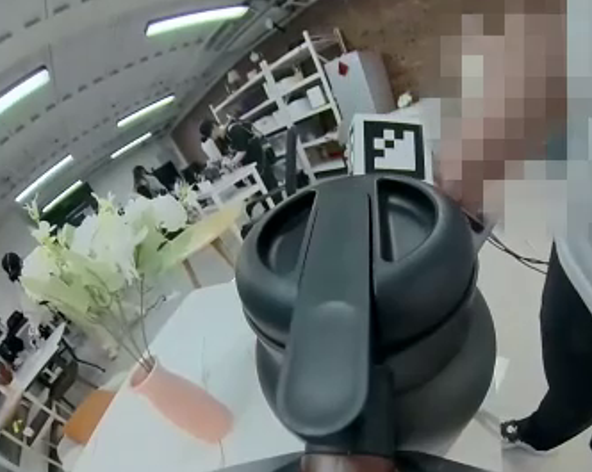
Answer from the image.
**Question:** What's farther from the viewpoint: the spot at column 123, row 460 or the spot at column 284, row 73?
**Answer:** spot at column 284, row 73

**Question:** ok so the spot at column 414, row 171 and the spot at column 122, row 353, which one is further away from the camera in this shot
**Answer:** spot at column 122, row 353

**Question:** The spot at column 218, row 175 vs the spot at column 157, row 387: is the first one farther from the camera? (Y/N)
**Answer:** Y.

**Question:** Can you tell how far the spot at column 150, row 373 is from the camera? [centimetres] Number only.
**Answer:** 25.0

